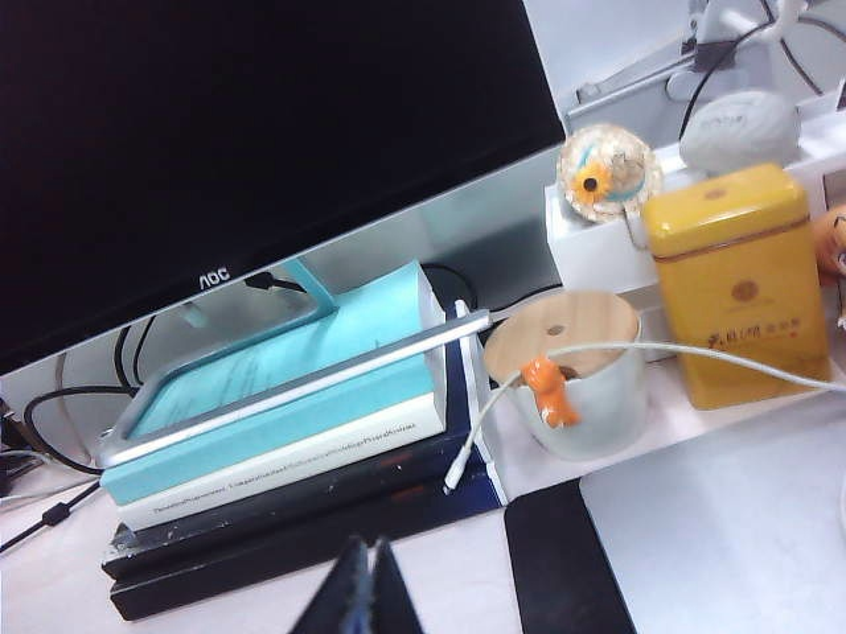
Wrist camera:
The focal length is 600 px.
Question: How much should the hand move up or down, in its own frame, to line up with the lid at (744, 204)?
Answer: 1.7 in down

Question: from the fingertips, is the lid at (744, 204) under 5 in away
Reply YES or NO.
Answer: NO

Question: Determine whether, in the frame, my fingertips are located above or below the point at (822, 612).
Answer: above

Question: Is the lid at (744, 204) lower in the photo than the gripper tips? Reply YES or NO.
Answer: NO

